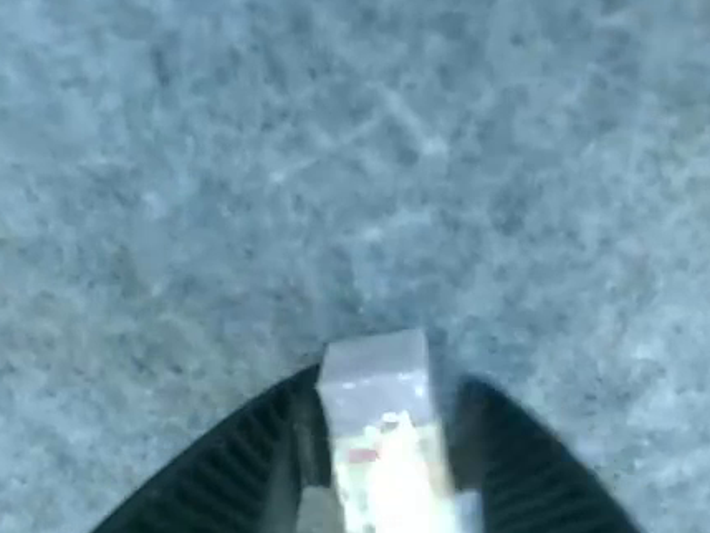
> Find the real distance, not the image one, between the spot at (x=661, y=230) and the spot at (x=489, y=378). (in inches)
1.4
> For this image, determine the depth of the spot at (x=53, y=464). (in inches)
5.1
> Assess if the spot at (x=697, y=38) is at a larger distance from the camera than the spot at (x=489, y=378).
nope
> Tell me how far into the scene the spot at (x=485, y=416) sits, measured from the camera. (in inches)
4.3
